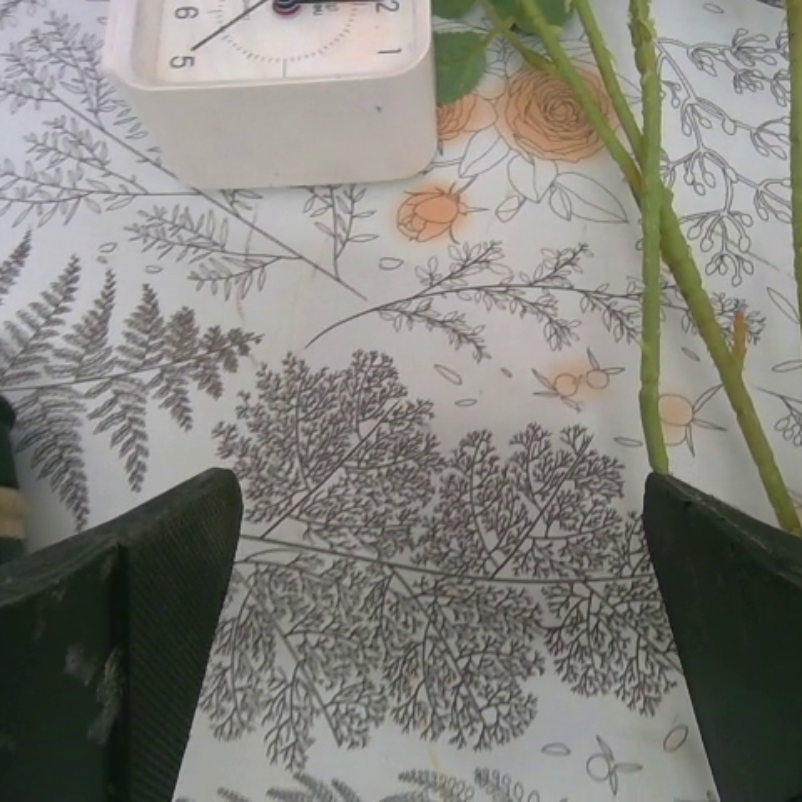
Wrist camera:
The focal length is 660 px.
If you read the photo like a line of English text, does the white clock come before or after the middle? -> before
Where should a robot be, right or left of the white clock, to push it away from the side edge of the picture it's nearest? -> left
